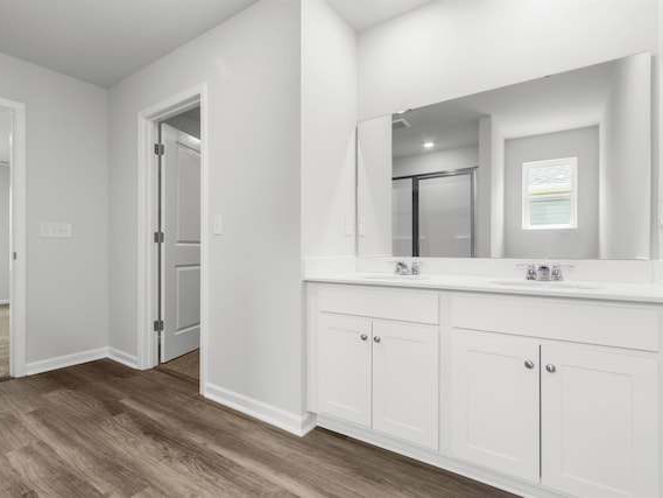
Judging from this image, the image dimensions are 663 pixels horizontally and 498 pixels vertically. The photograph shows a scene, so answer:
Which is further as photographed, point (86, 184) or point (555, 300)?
point (86, 184)

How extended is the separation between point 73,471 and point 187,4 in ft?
8.36

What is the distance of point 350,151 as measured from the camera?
2.31 m

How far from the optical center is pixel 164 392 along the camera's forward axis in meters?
2.40

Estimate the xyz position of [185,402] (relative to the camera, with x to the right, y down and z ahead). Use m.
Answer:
(-0.95, 1.00, 2.25)

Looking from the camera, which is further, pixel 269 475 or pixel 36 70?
pixel 36 70

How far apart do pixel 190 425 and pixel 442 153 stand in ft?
7.06

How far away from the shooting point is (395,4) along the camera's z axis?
2111mm

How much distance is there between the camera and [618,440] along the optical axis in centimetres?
119

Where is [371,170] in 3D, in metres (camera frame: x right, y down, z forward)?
(0.26, -0.52, 2.33)

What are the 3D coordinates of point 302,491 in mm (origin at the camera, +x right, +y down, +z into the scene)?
(-120, 992, 1422)

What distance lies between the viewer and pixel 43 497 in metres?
1.37

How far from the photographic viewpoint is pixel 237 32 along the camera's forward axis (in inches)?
86.5

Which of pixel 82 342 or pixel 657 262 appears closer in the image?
pixel 657 262

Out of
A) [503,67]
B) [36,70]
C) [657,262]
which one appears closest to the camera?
[657,262]

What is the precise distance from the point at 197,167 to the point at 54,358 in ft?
6.65

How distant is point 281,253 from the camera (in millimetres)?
1982

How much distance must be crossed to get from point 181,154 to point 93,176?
2.69ft

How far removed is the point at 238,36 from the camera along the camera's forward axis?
86.4 inches

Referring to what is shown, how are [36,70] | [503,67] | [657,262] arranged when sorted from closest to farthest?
[657,262] < [503,67] < [36,70]

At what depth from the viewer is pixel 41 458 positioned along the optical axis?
162 centimetres

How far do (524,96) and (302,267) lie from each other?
148 centimetres

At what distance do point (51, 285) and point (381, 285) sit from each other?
2.85 meters
